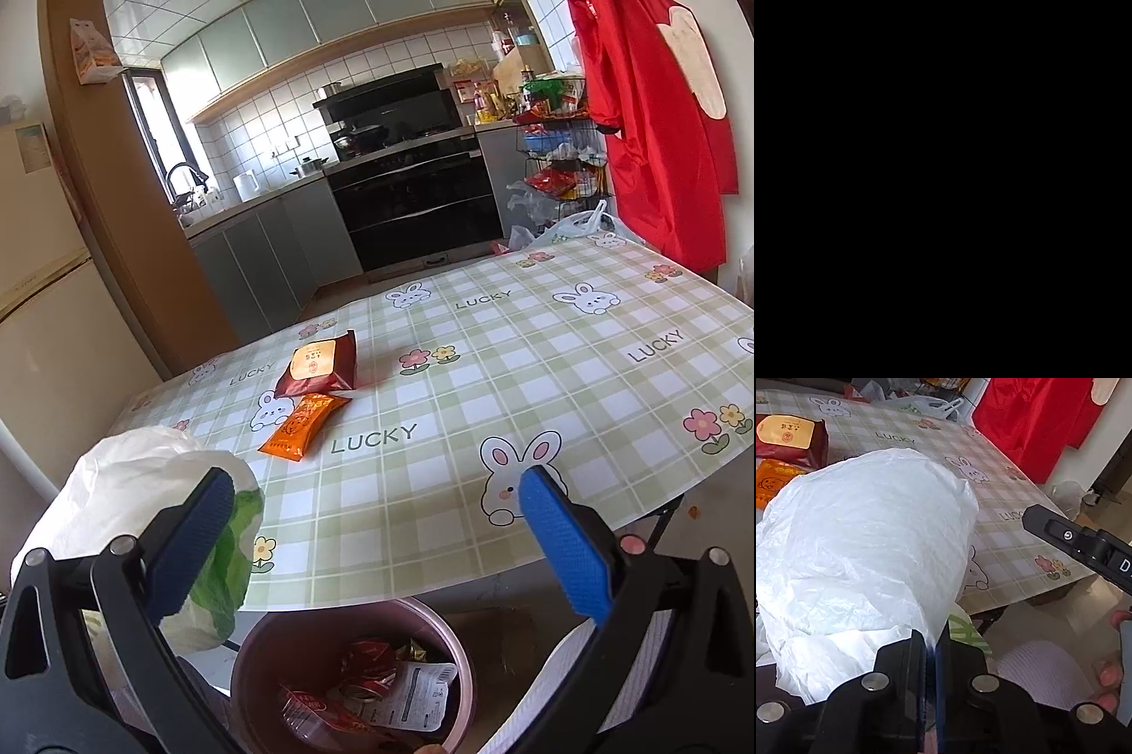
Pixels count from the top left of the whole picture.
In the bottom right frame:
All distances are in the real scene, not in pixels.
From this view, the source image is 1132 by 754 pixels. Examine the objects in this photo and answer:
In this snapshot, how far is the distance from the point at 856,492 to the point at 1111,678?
0.197 meters

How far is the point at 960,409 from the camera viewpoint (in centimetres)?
166.1

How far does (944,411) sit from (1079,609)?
3.793 feet

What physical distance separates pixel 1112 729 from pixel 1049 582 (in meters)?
0.483

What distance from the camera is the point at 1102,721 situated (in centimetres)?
6.7

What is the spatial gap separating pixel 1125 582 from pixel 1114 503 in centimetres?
396.9

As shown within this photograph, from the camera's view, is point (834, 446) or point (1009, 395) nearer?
point (834, 446)

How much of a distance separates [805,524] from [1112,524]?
3.435 metres

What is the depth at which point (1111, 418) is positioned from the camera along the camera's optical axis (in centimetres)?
109.9

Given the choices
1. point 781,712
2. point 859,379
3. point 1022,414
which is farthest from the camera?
point 859,379

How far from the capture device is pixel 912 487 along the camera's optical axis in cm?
14.0

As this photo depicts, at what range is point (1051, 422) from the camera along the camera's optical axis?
950mm

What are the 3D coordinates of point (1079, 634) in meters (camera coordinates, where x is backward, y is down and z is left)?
(-1.427, 0.321, -0.610)

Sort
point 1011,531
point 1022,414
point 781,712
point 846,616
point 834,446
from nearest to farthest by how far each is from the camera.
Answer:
point 781,712
point 846,616
point 834,446
point 1011,531
point 1022,414

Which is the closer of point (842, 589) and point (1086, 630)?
point (842, 589)

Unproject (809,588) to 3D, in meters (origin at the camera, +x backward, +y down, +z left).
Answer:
(-0.124, 0.010, 0.052)

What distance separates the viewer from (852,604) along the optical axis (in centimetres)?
11.8

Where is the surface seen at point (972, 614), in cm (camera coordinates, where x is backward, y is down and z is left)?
(-39.7, 5.7, -3.3)

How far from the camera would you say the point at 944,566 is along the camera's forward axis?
0.427 feet

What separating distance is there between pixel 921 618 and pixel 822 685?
0.047m

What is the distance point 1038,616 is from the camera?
4.487 feet

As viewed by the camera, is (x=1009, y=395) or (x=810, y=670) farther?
(x=1009, y=395)

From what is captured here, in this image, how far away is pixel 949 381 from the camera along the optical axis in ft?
5.204
